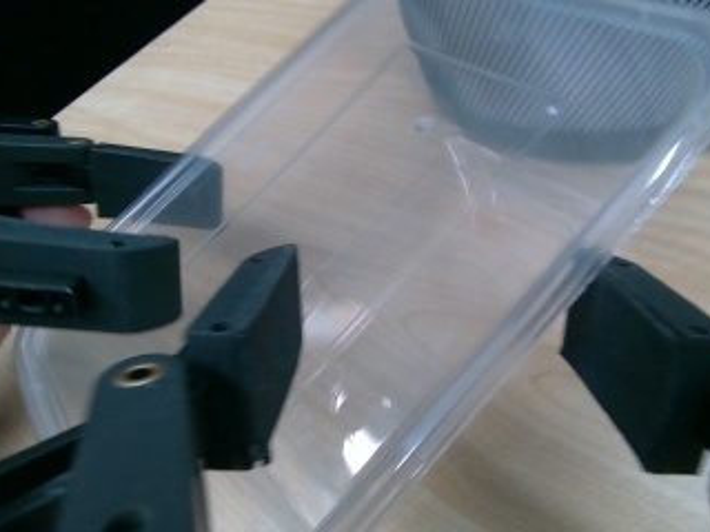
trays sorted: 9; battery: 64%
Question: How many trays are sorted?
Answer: 9 trays

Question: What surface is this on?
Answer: A light wood-grain surface

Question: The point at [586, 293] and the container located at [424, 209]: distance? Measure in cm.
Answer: 12.3 centimetres

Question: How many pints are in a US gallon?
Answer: There are 8 pints in a US gallon.

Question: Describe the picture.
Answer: Dark gripper jaws are around a tilted clear plastic container, with a grey-blue ribbed object behind it on a light wood-grain surface.

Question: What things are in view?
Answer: A clear plastic container, a grey-blue ribbed object, dark gripper parts, part of a finger and a wooden surface are in view.

